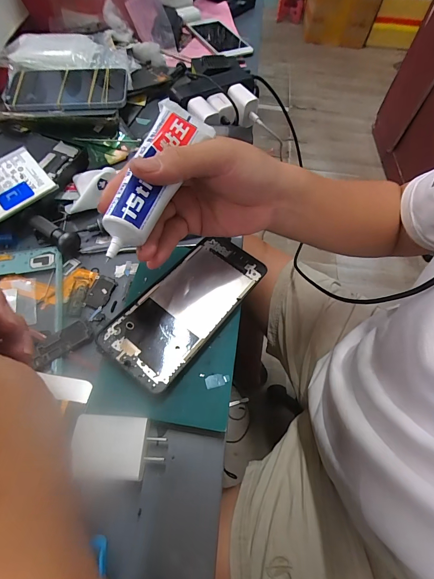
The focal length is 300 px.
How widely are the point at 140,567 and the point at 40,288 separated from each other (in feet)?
0.788

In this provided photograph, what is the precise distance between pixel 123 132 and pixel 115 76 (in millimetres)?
98

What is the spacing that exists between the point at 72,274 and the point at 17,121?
0.726 feet

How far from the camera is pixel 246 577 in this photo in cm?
38.2

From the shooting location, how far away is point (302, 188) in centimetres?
28.6

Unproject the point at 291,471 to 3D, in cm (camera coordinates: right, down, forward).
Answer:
(11.4, 27.7, 46.2)

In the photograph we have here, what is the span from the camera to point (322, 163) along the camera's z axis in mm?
1567

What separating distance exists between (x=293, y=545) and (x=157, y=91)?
681 mm

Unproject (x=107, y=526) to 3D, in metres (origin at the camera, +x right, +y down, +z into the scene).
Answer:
(-0.075, 0.162, 0.206)

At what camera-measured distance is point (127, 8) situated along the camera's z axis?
0.499m

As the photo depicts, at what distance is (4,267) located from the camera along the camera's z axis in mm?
294

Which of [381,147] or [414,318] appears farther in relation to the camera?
[381,147]

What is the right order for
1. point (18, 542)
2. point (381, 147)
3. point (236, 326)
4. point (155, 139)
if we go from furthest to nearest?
point (381, 147) > point (236, 326) > point (155, 139) > point (18, 542)

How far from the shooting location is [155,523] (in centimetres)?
21.1

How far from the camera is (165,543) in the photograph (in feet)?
0.679

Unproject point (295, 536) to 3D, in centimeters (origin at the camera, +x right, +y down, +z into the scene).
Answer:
(10.2, 32.2, 39.8)

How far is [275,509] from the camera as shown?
42.5 centimetres

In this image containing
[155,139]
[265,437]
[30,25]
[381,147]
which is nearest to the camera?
[155,139]

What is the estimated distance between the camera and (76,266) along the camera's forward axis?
12.14 inches

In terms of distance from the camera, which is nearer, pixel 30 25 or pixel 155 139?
pixel 155 139

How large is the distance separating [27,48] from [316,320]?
630 millimetres

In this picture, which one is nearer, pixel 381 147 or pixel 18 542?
pixel 18 542

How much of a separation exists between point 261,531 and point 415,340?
33.3 centimetres
